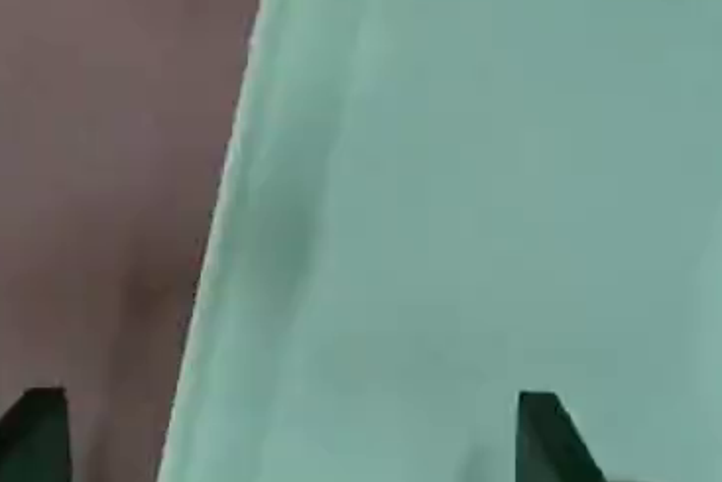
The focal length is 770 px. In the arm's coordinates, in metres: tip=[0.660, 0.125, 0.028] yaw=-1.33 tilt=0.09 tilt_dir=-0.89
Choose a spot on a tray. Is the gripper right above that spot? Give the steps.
Tray: at (593, 183)
Spot straight below the gripper: (295, 356)
Gap right in the picture ~ 0.072 m
Gap up in the picture ~ 0.040 m
Picture right, in the arm's axes = (cos(yaw), sin(yaw)) = (cos(-1.33), sin(-1.33)) = (0.238, -0.971)
Picture up, in the arm's axes = (-sin(yaw), cos(yaw)) = (0.971, 0.238)
Move = gap right * picture right + gap up * picture up = 0.072 * (0.238, -0.971) + 0.040 * (0.971, 0.238) = (0.056, -0.060) m
New position = tip + move = (0.660, 0.125) + (0.056, -0.060) = (0.716, 0.065) m
Distance to move = sqrt(0.056**2 + (-0.060)**2) = 0.082 m
Lined up (within 0.02 m)? 0.082 >= 0.02, so no
